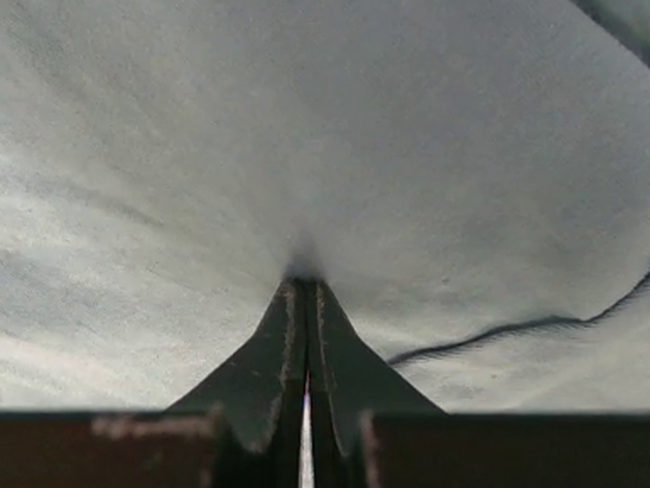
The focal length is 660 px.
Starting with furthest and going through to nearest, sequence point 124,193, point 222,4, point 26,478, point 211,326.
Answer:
point 211,326 > point 124,193 > point 222,4 > point 26,478

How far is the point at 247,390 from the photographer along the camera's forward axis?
3.47 inches

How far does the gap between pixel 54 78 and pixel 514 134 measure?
0.084m

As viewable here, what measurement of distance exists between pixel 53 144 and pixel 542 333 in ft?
0.361

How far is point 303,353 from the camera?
0.344ft

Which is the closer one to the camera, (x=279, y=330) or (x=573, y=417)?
(x=573, y=417)

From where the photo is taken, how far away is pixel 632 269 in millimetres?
133

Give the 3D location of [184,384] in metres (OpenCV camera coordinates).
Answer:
(-0.036, 0.036, 0.171)

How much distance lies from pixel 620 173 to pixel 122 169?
95mm

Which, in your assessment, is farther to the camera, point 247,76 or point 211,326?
point 211,326

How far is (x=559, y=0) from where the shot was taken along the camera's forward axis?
0.332 ft

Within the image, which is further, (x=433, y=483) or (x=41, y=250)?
(x=41, y=250)

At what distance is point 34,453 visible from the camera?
3.3 centimetres

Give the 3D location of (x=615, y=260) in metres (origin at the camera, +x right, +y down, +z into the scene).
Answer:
(0.058, 0.003, 0.132)

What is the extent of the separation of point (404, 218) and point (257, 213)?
30 mm

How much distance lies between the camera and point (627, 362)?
15.1cm

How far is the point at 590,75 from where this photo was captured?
0.109 metres

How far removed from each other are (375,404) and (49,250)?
94 millimetres

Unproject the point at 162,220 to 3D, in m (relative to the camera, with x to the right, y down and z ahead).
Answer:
(-0.035, -0.005, 0.140)

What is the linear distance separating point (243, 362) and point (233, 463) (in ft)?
0.188

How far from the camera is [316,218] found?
0.136 metres

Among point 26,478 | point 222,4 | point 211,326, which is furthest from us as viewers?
point 211,326

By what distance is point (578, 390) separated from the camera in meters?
0.159
